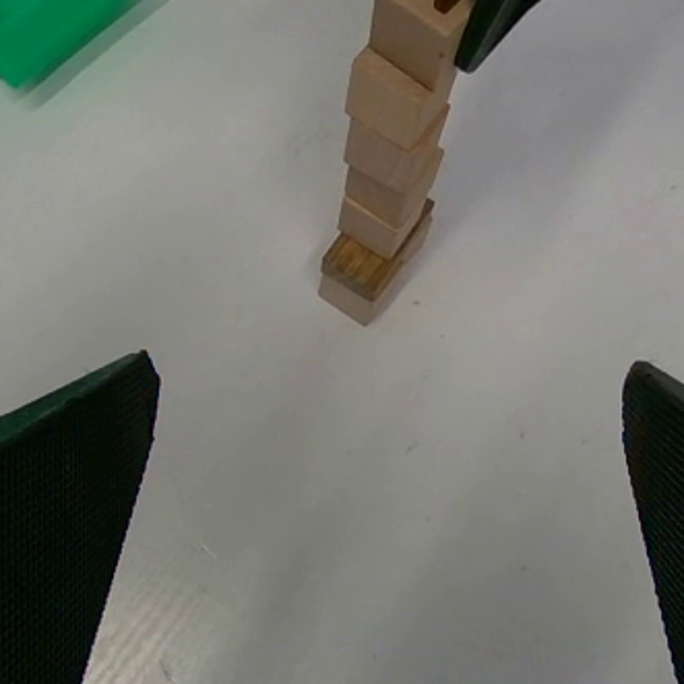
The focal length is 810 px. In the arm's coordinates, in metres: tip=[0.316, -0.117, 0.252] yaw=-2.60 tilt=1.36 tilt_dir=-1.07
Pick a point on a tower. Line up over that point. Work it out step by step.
Tower: at (385, 180)
Going straight down, the gripper lands at: (316, 559)
Error right in the picture ~ 0.014 m
Error up in the picture ~ 0.133 m
Picture right, in the arm's axes = (cos(yaw), sin(yaw)) = (cos(-2.60), sin(-2.60)) = (-0.857, -0.516)
Picture up, in the arm's axes = (-sin(yaw), cos(yaw)) = (0.516, -0.857)
Move = error right * picture right + error up * picture up = 0.014 * (-0.857, -0.516) + 0.133 * (0.516, -0.857) = (0.057, -0.121) m
Target = tip + move = (0.316, -0.117) + (0.057, -0.121) = (0.373, -0.238) m
Length of the move = sqrt(0.057**2 + (-0.121)**2) = 0.134 m
Lined up before moving (within 0.02 m)? 0.134 >= 0.02, so no
